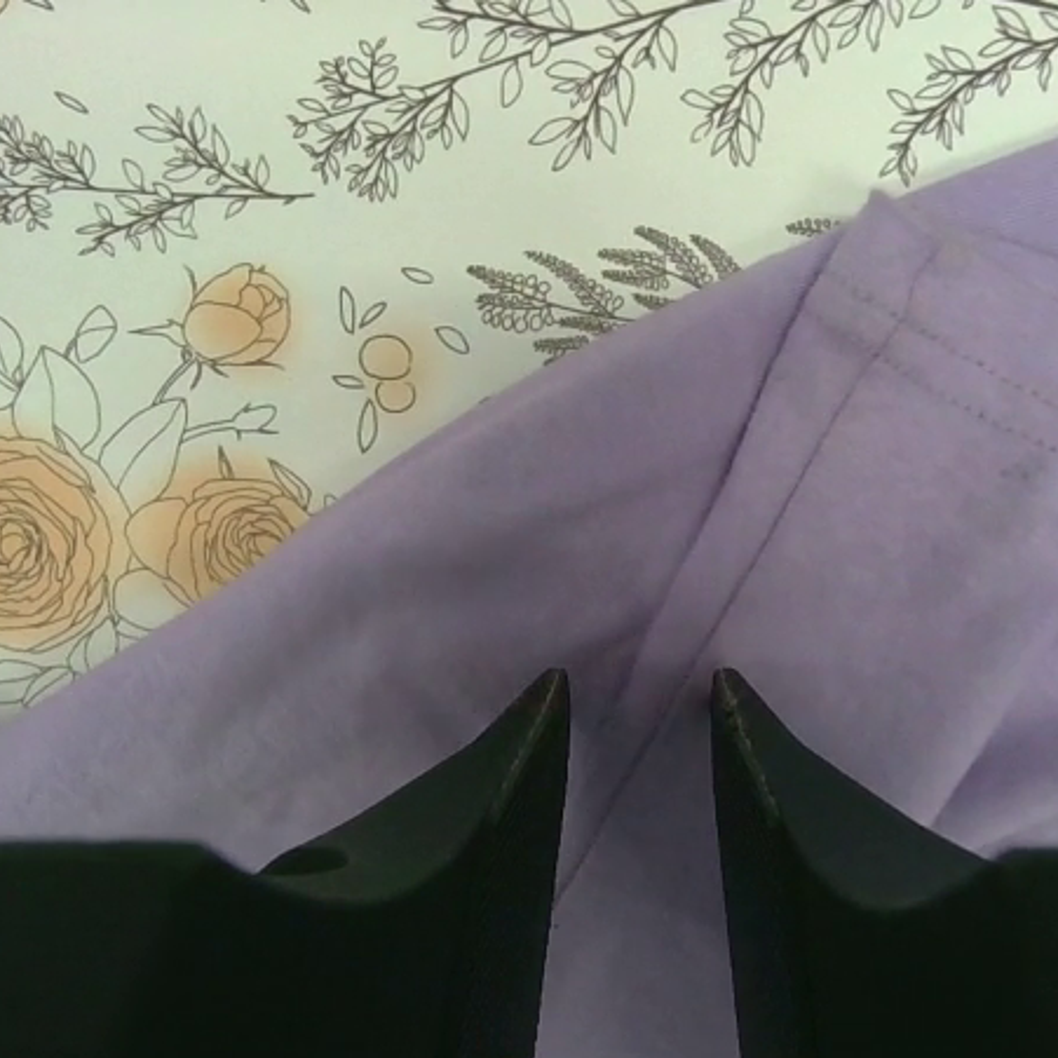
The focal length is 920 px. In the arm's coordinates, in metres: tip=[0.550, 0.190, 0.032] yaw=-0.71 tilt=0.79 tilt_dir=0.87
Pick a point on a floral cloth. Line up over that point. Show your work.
Floral cloth: pixel (209, 270)
Where the gripper would land: (638, 686)
Offset right in the image ≈ -0.073 m
Offset up in the image ≈ 0.069 m
Image right, in the arm's axes = (cos(yaw), sin(yaw)) = (cos(-0.71), sin(-0.71)) = (0.758, -0.652)
Image up, in the arm's axes = (-sin(yaw), cos(yaw)) = (0.652, 0.758)
Move = offset right × image right + offset up × image up = -0.073 × (0.758, -0.652) + 0.069 × (0.652, 0.758) = (-0.010, 0.100) m
Target = tip + move = (0.550, 0.190) + (-0.010, 0.100) = (0.540, 0.290) m
Distance to move = √((-0.010)² + 0.100²) = 0.100 m
Lined up already (within 0.02 m)? 0.100 ≥ 0.02, so no
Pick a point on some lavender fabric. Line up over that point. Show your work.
Lavender fabric: pixel (1012, 470)
Where the gripper would land: (638, 686)
Offset right in the image ≈ 0.062 m
Offset up in the image ≈ 0.036 m
Image right, in the arm's axes = (cos(yaw), sin(yaw)) = (cos(-0.71), sin(-0.71)) = (0.758, -0.652)
Image up, in the arm's axes = (-sin(yaw), cos(yaw)) = (0.652, 0.758)
Move = offset right × image right + offset up × image up = 0.062 × (0.758, -0.652) + 0.036 × (0.652, 0.758) = (0.070, -0.013) m
Target = tip + move = (0.550, 0.190) + (0.070, -0.013) = (0.620, 0.177) m
Distance to move = √(0.070² + (-0.013)²) = 0.071 m
Lined up already (within 0.02 m)? 0.071 ≥ 0.02, so no
